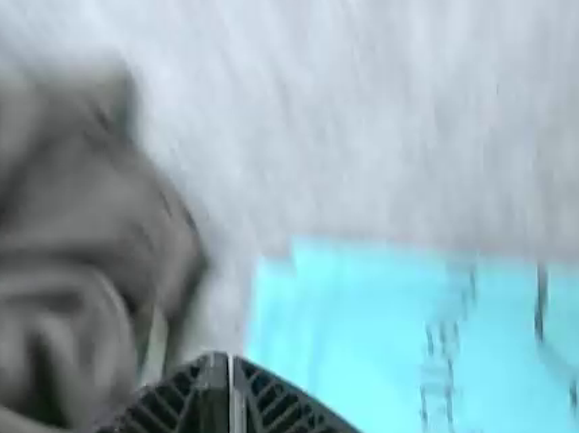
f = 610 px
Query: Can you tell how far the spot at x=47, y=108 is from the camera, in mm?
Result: 228 millimetres
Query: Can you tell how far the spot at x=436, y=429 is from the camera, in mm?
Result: 245 millimetres
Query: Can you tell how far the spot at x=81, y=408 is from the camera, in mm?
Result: 232 millimetres
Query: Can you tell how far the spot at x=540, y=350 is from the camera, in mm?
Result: 244 millimetres
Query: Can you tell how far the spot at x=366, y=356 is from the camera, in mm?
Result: 242 millimetres
